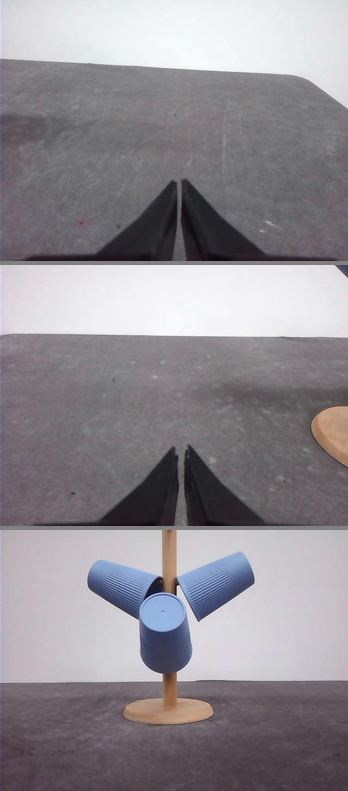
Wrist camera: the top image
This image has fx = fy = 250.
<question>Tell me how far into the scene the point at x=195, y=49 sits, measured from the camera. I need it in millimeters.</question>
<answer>It's 676 mm away.</answer>
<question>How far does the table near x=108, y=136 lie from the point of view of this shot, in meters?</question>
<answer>It's roughly 0.381 m from the lens.</answer>
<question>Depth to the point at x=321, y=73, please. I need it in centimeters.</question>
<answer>Roughly 70.8 cm from the viewpoint.</answer>
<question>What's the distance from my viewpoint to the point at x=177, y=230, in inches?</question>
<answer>Around 9.7 in.</answer>
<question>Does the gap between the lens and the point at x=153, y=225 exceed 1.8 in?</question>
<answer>Yes.</answer>
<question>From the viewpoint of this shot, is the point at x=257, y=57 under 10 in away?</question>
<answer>No.</answer>
